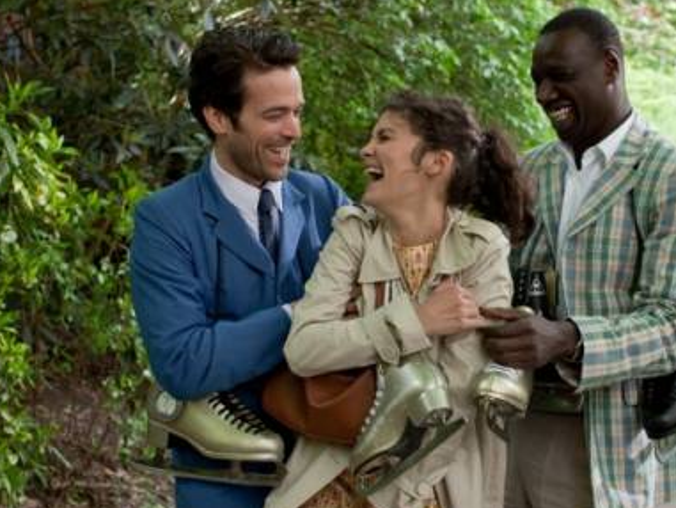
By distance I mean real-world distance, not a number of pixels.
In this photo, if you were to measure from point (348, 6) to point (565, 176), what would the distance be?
3.39 meters

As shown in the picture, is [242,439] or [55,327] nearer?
[242,439]

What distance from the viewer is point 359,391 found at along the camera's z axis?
245 centimetres

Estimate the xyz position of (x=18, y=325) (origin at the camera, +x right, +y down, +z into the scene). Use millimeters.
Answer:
(-1247, 282, 5132)

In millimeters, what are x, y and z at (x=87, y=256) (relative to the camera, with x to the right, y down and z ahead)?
(-998, 11, 5243)

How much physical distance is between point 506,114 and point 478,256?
4408mm

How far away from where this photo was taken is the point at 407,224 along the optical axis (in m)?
2.60

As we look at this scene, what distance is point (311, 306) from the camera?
8.26 feet

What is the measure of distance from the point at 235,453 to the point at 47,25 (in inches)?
128

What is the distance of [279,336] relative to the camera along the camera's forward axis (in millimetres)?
2550

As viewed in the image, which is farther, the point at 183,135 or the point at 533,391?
the point at 183,135

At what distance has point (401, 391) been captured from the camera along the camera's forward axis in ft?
7.76

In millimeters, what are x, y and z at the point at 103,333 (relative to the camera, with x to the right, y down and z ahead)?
(-942, 319, 5275)

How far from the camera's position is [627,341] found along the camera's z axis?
263 cm

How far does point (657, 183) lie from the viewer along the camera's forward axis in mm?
2757

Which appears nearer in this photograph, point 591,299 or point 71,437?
point 591,299

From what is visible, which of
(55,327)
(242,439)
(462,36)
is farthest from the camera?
(462,36)

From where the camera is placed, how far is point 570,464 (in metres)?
2.93

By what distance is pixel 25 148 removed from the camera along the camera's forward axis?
13.9 ft

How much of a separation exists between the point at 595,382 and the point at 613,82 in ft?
2.21

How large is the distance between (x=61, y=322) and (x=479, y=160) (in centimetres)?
302

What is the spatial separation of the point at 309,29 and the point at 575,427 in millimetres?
3751

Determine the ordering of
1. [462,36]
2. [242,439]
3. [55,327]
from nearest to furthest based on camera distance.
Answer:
1. [242,439]
2. [55,327]
3. [462,36]
